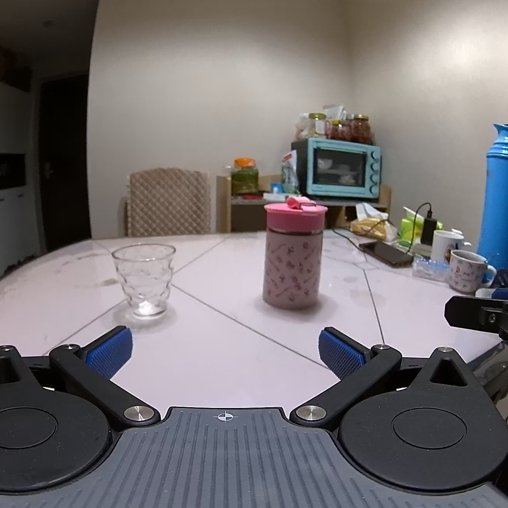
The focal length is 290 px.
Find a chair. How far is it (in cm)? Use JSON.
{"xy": [167, 203], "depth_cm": 142.0}
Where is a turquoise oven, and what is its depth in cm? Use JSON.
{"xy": [340, 167], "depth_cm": 138.4}
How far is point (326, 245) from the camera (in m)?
0.75
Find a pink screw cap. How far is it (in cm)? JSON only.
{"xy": [295, 215], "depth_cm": 36.8}
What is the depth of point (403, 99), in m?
1.09
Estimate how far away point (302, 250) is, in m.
0.38
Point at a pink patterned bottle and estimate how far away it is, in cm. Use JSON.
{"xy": [292, 270], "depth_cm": 38.9}
